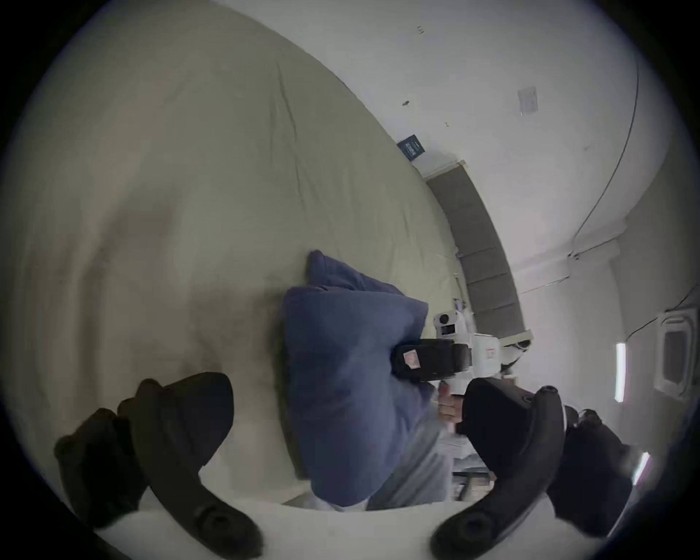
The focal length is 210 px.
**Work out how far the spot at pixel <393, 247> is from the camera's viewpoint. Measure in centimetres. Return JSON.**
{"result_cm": 33.1}

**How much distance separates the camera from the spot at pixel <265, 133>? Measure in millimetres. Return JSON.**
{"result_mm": 155}

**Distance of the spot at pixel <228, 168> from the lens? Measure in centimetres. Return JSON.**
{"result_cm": 11.7}

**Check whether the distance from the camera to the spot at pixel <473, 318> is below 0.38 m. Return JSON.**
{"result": false}

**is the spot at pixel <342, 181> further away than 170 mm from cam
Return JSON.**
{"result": true}

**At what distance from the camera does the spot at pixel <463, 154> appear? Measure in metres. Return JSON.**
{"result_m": 1.128}

